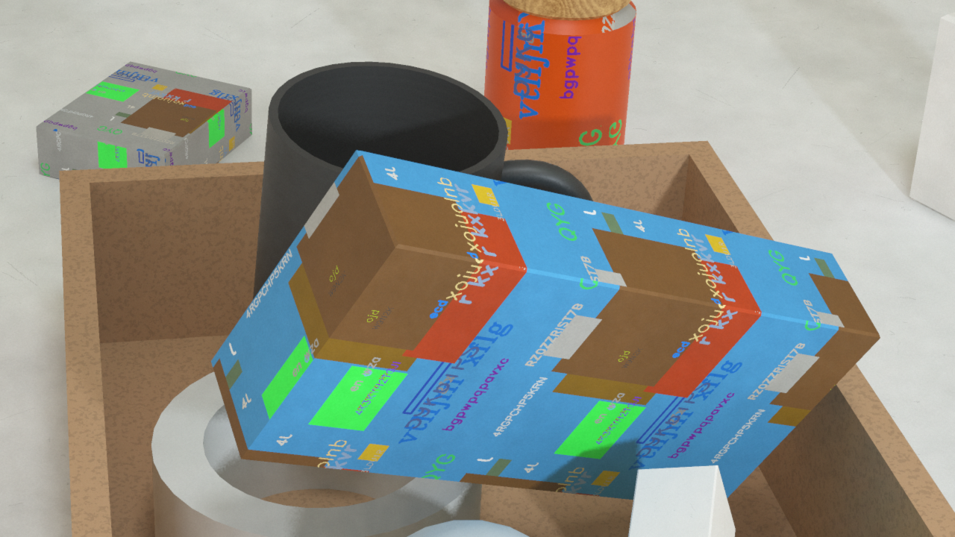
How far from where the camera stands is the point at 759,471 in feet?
2.41

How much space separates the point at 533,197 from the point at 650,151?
253 mm

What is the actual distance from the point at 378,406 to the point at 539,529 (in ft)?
0.54

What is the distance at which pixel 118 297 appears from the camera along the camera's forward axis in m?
0.78

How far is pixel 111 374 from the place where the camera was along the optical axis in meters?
0.77

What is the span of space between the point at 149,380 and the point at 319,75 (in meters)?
0.16

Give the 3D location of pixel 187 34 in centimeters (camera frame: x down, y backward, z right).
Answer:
(-12.6, -106.9, -15.6)

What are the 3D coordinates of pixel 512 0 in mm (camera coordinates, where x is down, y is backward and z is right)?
(-118, -874, 15)

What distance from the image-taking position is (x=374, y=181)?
51.9cm

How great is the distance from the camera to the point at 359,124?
2.278 ft

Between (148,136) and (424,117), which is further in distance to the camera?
(148,136)

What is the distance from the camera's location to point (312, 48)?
106.0 cm

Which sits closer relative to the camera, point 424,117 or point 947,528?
point 947,528

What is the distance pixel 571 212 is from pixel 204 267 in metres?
0.26

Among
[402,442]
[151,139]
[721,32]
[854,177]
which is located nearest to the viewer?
[402,442]

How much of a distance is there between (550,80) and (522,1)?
3.7 centimetres

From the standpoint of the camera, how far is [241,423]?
0.55m

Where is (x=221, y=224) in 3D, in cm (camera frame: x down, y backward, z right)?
(-1.7, -77.5, -10.0)

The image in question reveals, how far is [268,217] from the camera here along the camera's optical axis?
65.5 cm

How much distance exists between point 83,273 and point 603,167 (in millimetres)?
218

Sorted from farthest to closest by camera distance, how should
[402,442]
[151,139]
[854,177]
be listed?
[854,177] > [151,139] > [402,442]

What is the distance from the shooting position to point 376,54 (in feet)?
3.47
